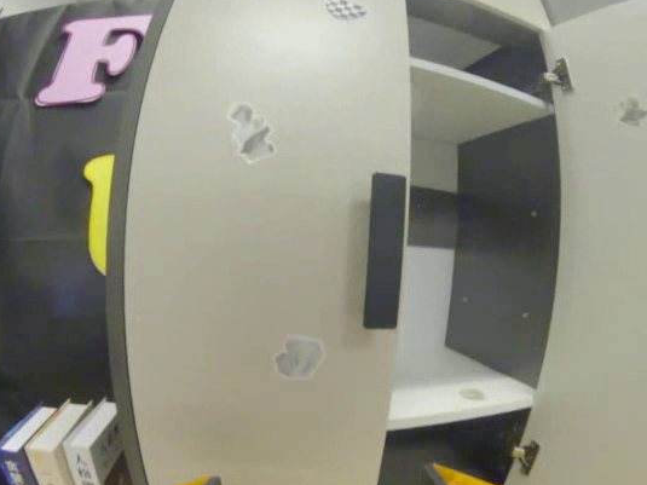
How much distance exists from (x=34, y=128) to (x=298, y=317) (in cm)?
80.6

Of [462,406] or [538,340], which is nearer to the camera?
[462,406]

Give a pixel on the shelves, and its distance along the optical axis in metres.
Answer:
[457, 400], 0.435 metres

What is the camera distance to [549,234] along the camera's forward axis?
1.545ft

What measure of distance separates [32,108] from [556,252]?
3.535 ft

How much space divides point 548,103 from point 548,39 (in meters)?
0.13

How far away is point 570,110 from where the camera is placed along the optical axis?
0.41 m

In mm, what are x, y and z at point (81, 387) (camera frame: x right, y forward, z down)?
(-523, 655, 336)

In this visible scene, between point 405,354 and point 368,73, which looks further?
point 405,354

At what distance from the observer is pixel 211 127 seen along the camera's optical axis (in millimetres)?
322

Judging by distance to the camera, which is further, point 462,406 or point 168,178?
point 462,406

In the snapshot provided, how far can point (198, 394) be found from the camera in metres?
0.32

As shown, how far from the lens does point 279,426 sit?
33.5 cm

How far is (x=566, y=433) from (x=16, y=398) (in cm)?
105.1

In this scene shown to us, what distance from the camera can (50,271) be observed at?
0.66m

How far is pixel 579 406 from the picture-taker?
35.6 centimetres

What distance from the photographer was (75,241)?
0.68 metres

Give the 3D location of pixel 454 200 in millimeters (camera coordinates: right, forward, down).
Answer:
(253, 721, -98)
